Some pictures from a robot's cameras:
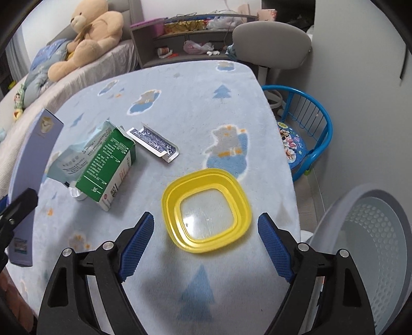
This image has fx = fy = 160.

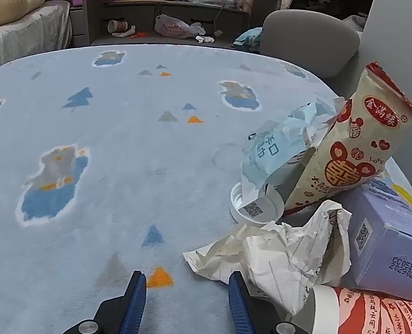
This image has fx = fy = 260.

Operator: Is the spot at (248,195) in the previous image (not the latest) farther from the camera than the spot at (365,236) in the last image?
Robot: yes
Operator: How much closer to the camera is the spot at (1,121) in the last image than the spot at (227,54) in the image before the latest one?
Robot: 17 inches
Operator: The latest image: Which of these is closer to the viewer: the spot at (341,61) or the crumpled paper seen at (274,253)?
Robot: the crumpled paper seen at (274,253)
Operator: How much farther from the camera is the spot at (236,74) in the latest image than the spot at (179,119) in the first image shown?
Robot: 7 inches
